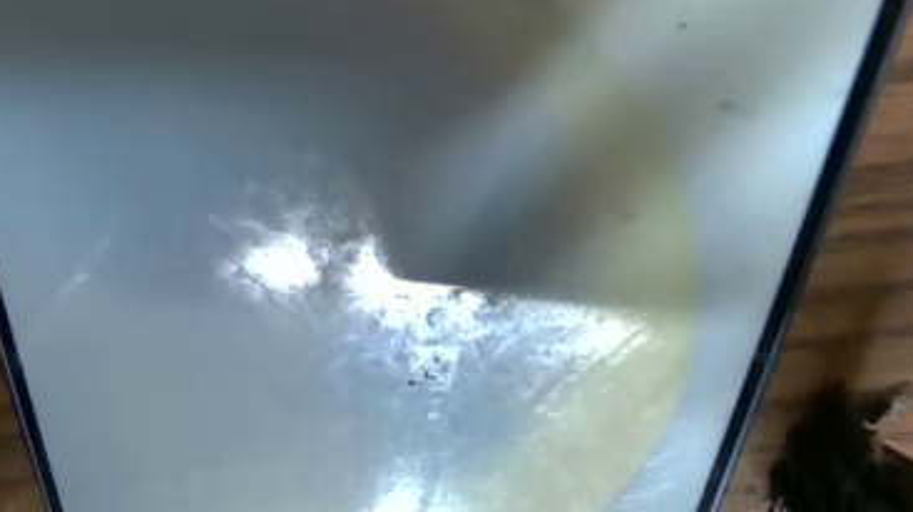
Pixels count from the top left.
I'm trying to aim at the phone @ [406, 18] — tell me the sideways and up/down shift. (in inches)
Shift 0.2 inches right and 2.2 inches up.
